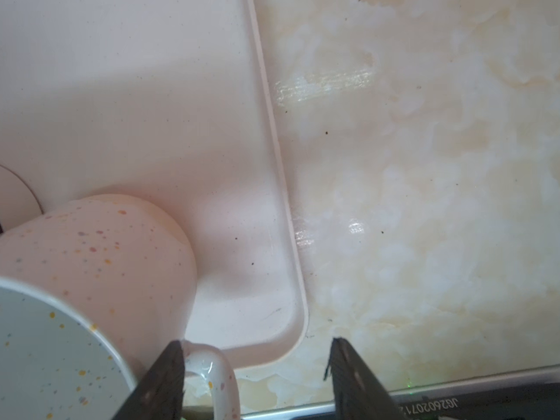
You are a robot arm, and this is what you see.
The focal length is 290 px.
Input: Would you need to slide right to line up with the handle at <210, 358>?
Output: Nope.
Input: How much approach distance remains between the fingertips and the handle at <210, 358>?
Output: Approx. 0.7cm.
